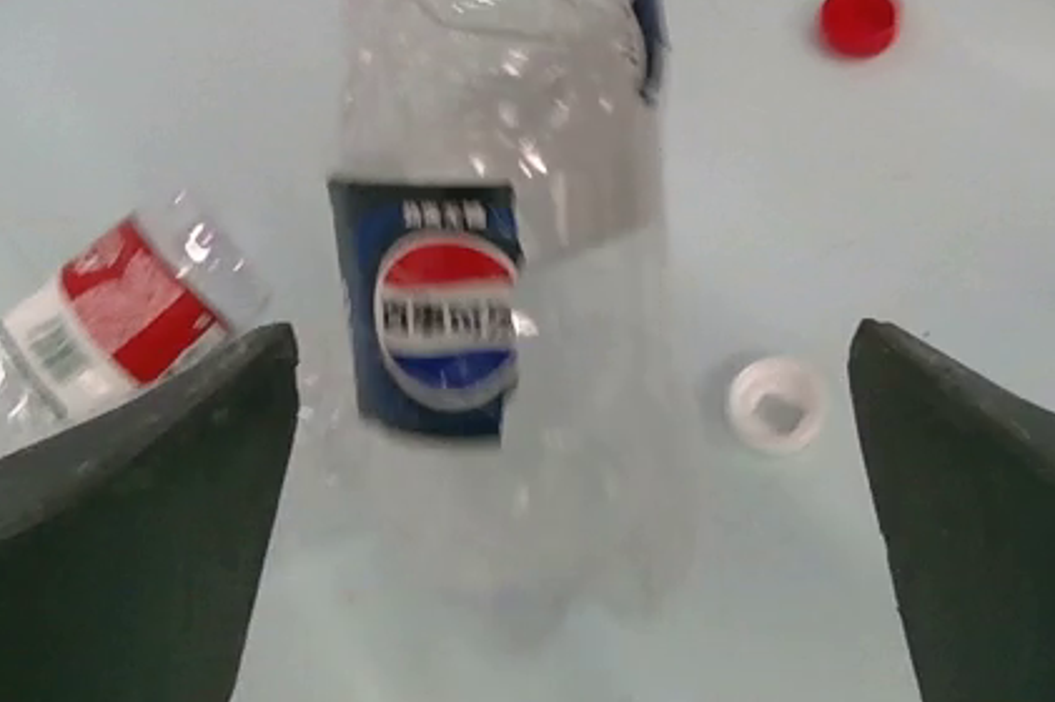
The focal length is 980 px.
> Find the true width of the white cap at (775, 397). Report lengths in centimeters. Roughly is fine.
Probably around 3 cm.
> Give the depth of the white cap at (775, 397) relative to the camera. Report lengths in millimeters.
Looks like 327 mm.
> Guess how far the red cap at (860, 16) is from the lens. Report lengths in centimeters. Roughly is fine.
Depth: 39 cm.
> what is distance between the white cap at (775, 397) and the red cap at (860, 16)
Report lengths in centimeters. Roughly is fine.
Somewhere around 16 cm.
